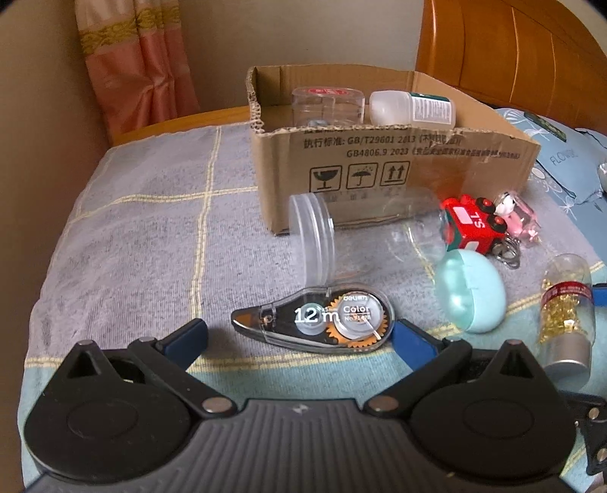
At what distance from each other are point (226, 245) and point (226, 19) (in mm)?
817

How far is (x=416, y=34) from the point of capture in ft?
2.195

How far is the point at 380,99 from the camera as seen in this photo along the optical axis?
25.9cm

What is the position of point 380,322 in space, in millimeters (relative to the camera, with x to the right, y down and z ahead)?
(42, 36, 143)

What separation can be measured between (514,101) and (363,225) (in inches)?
38.68

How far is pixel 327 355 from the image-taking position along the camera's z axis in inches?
5.53

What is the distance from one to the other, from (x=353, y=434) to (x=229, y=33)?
0.939 metres

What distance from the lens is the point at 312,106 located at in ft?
0.771

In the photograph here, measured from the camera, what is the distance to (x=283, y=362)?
0.138 metres

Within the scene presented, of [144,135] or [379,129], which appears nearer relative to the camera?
[379,129]

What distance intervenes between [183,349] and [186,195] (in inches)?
6.00

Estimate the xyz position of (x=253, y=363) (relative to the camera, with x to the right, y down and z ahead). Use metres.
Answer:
(-0.024, 0.056, 0.137)

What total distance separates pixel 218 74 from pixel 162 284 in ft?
2.723

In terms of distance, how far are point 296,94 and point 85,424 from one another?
275mm

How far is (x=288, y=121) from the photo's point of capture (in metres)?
0.301

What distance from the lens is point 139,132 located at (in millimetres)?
334

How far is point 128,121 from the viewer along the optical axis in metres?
0.507

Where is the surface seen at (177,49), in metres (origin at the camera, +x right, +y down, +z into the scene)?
(-0.294, -0.493, 0.498)

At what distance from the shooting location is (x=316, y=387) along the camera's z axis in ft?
0.422

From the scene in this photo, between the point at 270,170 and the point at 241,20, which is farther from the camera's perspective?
the point at 241,20

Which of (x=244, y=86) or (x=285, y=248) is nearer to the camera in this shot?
(x=285, y=248)

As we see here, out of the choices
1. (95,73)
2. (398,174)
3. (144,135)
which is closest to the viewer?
(398,174)

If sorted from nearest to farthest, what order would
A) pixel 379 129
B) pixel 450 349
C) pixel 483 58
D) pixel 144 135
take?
pixel 450 349 < pixel 379 129 < pixel 144 135 < pixel 483 58
